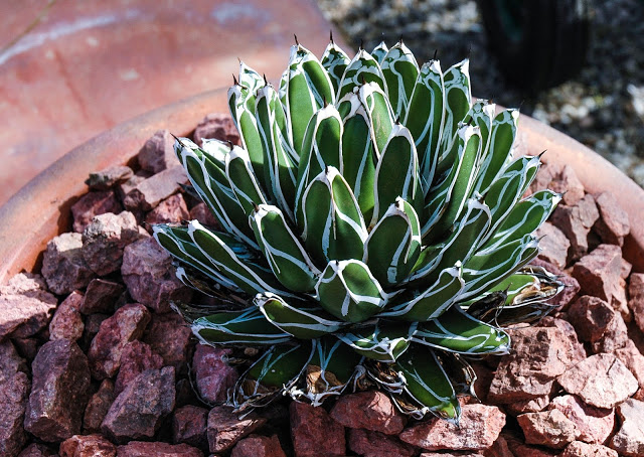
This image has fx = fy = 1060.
Input: What's the minimum gripper opening that fits around the red lava rock at pixel <57, 392>?
Output: 0.044 metres.
Input: Measured side to side, is the succulent rosette larger than 0.5 metres? (Y/N)
Output: N.
Input: How much is the width of the agave leaf at pixel <427, 119>?
Output: 0.029 metres.
Input: The red lava rock at pixel <57, 392>: how long?
Output: 0.080 metres.
Input: Distance, the green leaf with white edge at pixel <276, 150> to the agave leaf at pixel <427, 119>?
Output: 0.116 metres.
